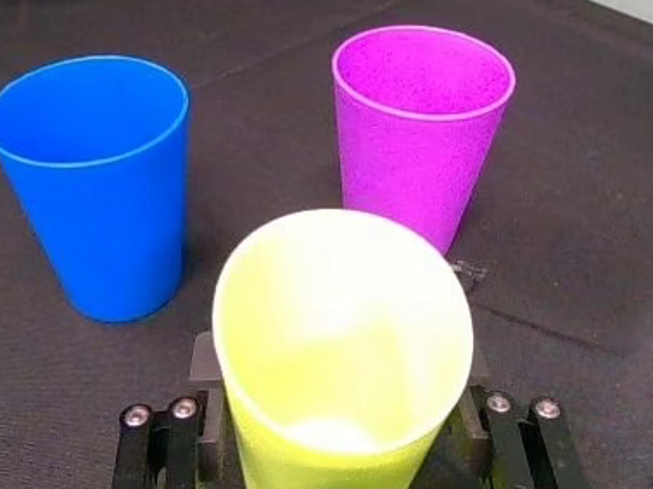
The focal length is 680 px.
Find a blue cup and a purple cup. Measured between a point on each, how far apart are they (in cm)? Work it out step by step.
Blue cup: at (92, 180), depth ~ 19.5 cm
Purple cup: at (420, 128), depth ~ 21.5 cm
Difference across the image ~ 9.9 cm
Depth difference = 21.5 - 19.5 = 2.0 cm
Total distance = sqrt(difference across the image**2 + depth difference**2) = sqrt(9.9**2 + 2.0**2) = 10.1 cm
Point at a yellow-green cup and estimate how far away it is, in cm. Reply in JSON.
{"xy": [336, 336], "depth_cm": 18.7}
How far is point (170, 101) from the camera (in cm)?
23.7
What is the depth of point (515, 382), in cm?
23.4
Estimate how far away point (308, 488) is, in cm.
15.0
